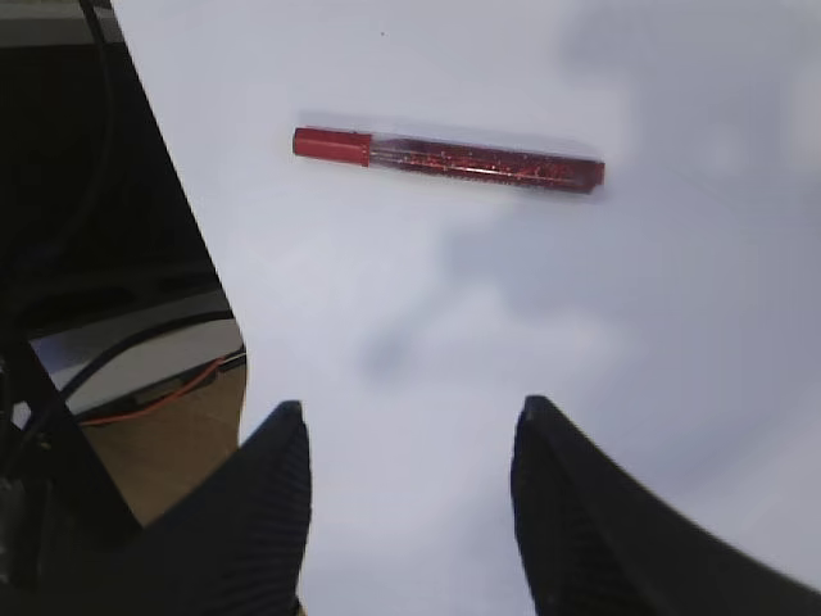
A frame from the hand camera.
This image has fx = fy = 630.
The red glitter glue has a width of 1.4 cm.
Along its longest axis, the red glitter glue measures 13.0 cm.
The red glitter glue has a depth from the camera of 26.1 cm.
